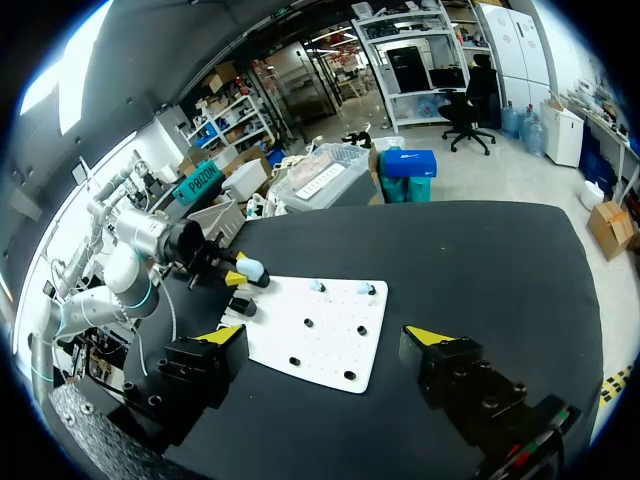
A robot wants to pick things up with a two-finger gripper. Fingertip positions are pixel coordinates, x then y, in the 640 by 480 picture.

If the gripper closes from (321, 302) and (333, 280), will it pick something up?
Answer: No

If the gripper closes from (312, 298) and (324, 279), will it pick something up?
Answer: Yes

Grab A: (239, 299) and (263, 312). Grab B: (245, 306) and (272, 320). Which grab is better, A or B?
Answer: A

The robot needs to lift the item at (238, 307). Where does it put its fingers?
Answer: [[245, 326], [256, 295]]

